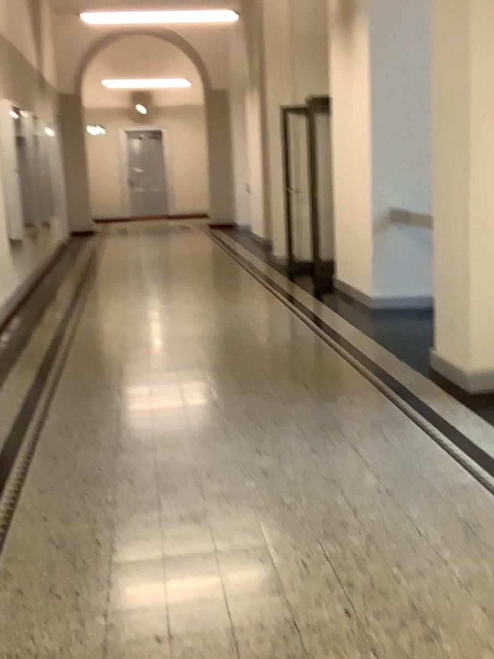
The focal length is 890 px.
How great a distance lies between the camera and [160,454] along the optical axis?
457 centimetres

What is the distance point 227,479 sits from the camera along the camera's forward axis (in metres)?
4.18

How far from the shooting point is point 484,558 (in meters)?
3.23

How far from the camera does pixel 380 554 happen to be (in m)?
3.32

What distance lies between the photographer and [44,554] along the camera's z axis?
3.48m

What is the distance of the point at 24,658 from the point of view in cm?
275

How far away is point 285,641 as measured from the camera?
276 centimetres

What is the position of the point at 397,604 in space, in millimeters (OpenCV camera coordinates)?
(497, 902, 2942)

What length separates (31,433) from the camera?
5023 millimetres

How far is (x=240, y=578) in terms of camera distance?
318 centimetres
